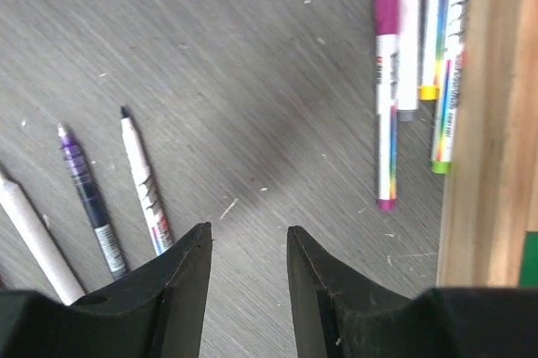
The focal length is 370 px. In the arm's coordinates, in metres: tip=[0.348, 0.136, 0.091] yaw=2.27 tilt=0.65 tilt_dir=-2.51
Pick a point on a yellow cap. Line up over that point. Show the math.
Yellow cap: at (426, 90)
Spot straight below the gripper: (244, 189)
Gap right in the image ≈ 0.101 m
Gap up in the image ≈ 0.058 m
Image right, in the arm's axes = (cos(yaw), sin(yaw)) = (cos(2.27), sin(2.27)) = (-0.644, 0.765)
Image up, in the arm's axes = (-sin(yaw), cos(yaw)) = (-0.765, -0.644)
Move = gap right × image right + gap up × image up = 0.101 × (-0.644, 0.765) + 0.058 × (-0.765, -0.644) = (-0.109, 0.040) m
Target = tip + move = (0.348, 0.136) + (-0.109, 0.040) = (0.239, 0.176) m
Distance to move = √((-0.109)² + 0.040²) = 0.116 m
Lined up before the move (within 0.02 m)? 0.116 ≥ 0.02, so no
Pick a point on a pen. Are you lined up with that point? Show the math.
Pen: at (12, 200)
Spot straight below the gripper: (244, 189)
Gap right in the image ≈ -0.138 m
Gap up in the image ≈ -0.004 m
Image right, in the arm's axes = (cos(yaw), sin(yaw)) = (cos(2.27), sin(2.27)) = (-0.644, 0.765)
Image up, in the arm's axes = (-sin(yaw), cos(yaw)) = (-0.765, -0.644)
Move = gap right × image right + gap up × image up = -0.138 × (-0.644, 0.765) + (-0.004) × (-0.765, -0.644) = (0.092, -0.103) m
Target = tip + move = (0.348, 0.136) + (0.092, -0.103) = (0.440, 0.033) m
Distance to move = √(0.092² + (-0.103)²) = 0.138 m
Lined up (within 0.02 m)? 0.138 ≥ 0.02, so no
